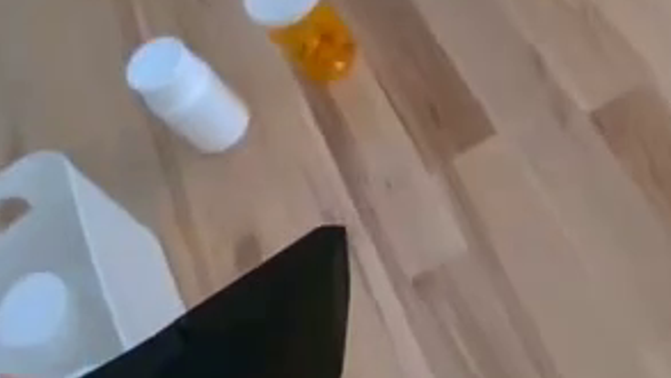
Operator: Guess how far the point at (x=90, y=154) is from the lens. Answer in cm.
Robot: 51
Operator: Is it the point at (x=502, y=319) or the point at (x=495, y=35) that's closer to the camera?
Robot: point at (x=502, y=319)
Operator: Can you measure the point at (x=646, y=101) to the point at (x=511, y=331)? Answer in cm.
Robot: 14
Operator: I need to know which is nearer the camera, the point at (x=646, y=101) or the point at (x=214, y=106).
Robot: point at (x=646, y=101)
Operator: At what distance from the camera does the point at (x=589, y=175) appear? Answer in cm.
Robot: 36
Operator: Based on this photo, what's the distance between the point at (x=589, y=175) and the point at (x=90, y=154)? Answer in cm.
Robot: 32
Operator: how far is it the point at (x=214, y=106) to the point at (x=502, y=319)
Answer in cm.
Robot: 20
